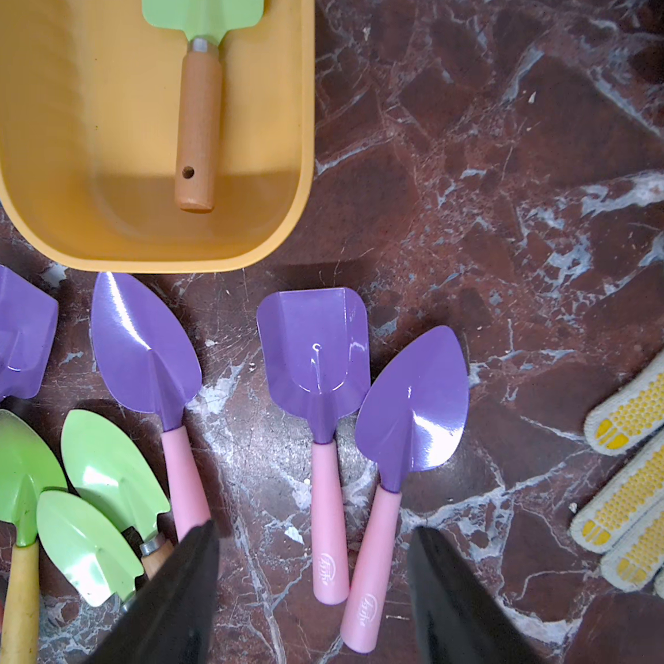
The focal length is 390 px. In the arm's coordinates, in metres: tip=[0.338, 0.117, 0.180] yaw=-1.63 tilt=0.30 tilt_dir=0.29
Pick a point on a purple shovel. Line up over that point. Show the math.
Purple shovel: pixel (314, 336)
Spot straight below the gripper: (340, 357)
Error right in the image ≈ -0.017 m
Error up in the image ≈ 0.013 m
Image right, in the arm's axes = (cos(yaw), sin(yaw)) = (cos(-1.63), sin(-1.63)) = (-0.059, -0.998)
Image up, in the arm's axes = (-sin(yaw), cos(yaw)) = (0.998, -0.059)
Move = error right · image right + error up · image up = -0.017 · (-0.059, -0.998) + 0.013 · (0.998, -0.059) = (0.014, 0.016) m
Target = tip + move = (0.338, 0.117) + (0.014, 0.016) = (0.352, 0.133) m
Distance to move = √(0.014² + 0.016²) = 0.021 m
Lined up before moving (within 0.02 m)? 0.021 ≥ 0.02, so no
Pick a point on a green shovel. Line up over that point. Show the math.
Green shovel: pixel (15, 466)
Spot straight below the gripper: (340, 357)
Error right in the image ≈ -0.247 m
Error up in the image ≈ -0.091 m
Image right, in the arm's axes = (cos(yaw), sin(yaw)) = (cos(-1.63), sin(-1.63)) = (-0.059, -0.998)
Image up, in the arm's axes = (-sin(yaw), cos(yaw)) = (0.998, -0.059)
Move = error right · image right + error up · image up = -0.247 · (-0.059, -0.998) + (-0.091) · (0.998, -0.059) = (-0.076, 0.252) m
Target = tip + move = (0.338, 0.117) + (-0.076, 0.252) = (0.262, 0.369) m
Distance to move = √((-0.076)² + 0.252²) = 0.263 m
Lined up before moving (within 0.02 m)? 0.263 ≥ 0.02, so no
